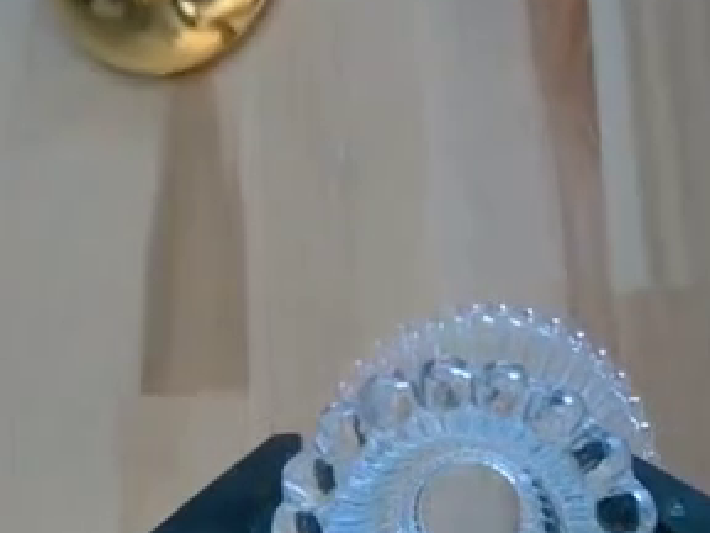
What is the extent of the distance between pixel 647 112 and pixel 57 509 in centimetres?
18.9

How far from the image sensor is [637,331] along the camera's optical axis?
19.6 cm

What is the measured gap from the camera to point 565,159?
205mm

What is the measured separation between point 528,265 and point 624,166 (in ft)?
0.112

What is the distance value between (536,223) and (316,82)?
2.76 inches

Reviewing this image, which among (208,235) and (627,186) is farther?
(208,235)

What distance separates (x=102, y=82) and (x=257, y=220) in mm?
62

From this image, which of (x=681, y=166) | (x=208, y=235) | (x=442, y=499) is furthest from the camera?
(x=208, y=235)

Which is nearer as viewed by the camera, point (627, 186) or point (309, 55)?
point (627, 186)

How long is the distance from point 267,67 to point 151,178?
0.044 m

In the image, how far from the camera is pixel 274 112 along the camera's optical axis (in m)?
0.222

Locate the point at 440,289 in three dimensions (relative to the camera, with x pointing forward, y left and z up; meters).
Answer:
(0.206, -0.022, -0.006)

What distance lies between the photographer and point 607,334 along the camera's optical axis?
197 mm

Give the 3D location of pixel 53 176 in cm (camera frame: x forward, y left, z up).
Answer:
(23.3, 8.6, 2.5)

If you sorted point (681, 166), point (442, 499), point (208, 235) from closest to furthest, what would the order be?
point (442, 499) → point (681, 166) → point (208, 235)

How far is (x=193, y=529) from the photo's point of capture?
75 mm

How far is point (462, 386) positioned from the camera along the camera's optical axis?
8.1 cm

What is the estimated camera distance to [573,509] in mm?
80

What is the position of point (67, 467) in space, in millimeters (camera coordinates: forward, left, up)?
(220, 80, -56)

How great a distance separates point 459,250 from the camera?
0.207 meters

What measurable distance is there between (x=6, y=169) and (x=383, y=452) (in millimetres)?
192

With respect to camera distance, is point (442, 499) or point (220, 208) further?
point (220, 208)

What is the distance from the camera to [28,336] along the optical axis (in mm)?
228
